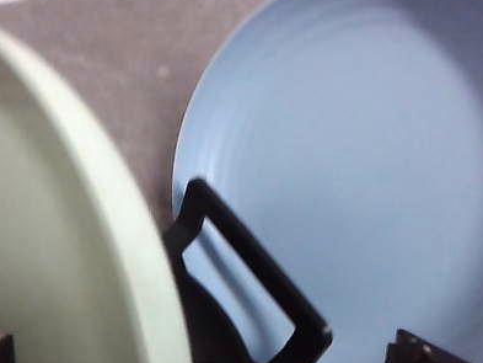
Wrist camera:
Input: Straight-line distance, gripper fingertips to the blue plate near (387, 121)?
Output: about 18.2 centimeters
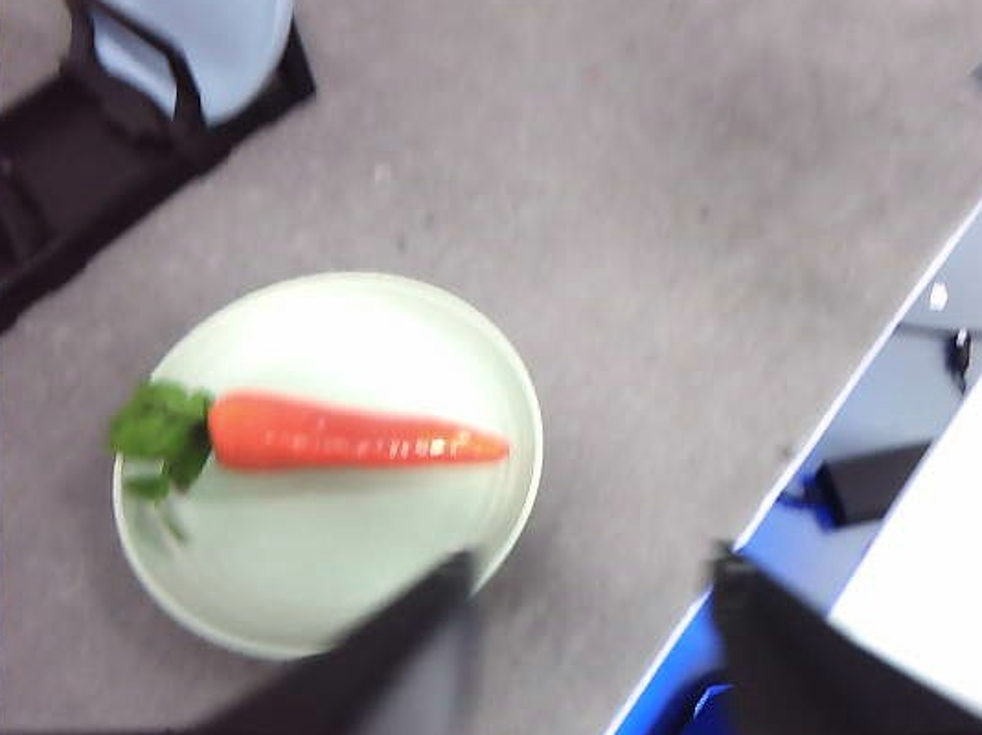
Input: Straight-line distance, gripper fingertips to the green plate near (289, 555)?
Output: about 31.2 centimeters
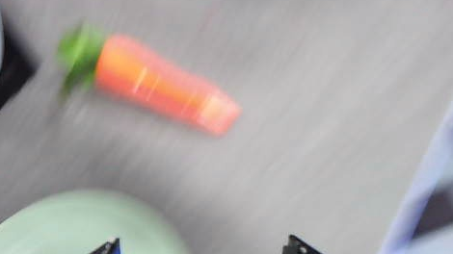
Input: Straight-line distance, gripper fingertips to the carrot?
Output: about 32.2 centimeters
